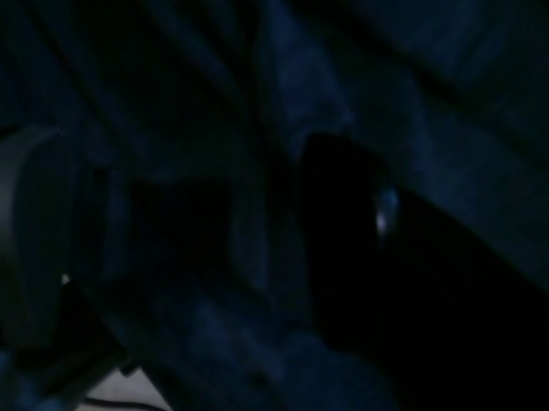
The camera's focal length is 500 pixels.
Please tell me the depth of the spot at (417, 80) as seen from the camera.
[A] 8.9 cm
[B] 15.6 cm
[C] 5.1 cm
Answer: [B]
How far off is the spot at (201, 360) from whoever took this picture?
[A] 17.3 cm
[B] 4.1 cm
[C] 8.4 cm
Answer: [A]
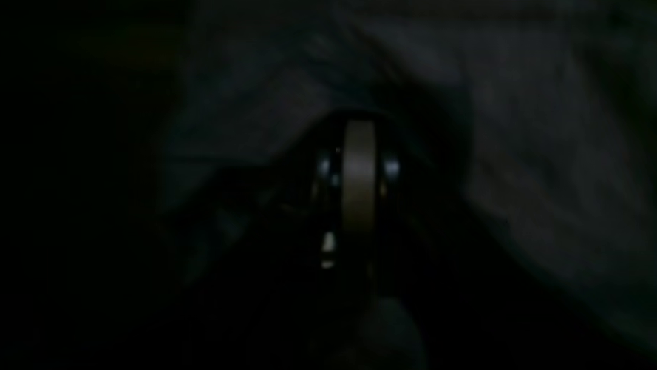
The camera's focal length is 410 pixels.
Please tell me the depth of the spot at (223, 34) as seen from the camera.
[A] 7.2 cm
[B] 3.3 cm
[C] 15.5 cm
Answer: [C]
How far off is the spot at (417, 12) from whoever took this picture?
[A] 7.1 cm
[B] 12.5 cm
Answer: [B]
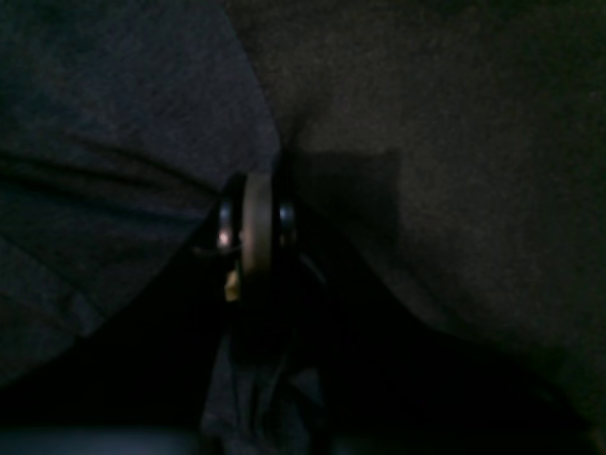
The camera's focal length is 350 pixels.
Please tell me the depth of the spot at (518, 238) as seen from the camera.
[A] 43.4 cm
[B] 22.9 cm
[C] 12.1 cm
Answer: [C]
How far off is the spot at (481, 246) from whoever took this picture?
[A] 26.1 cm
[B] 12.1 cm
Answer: [B]
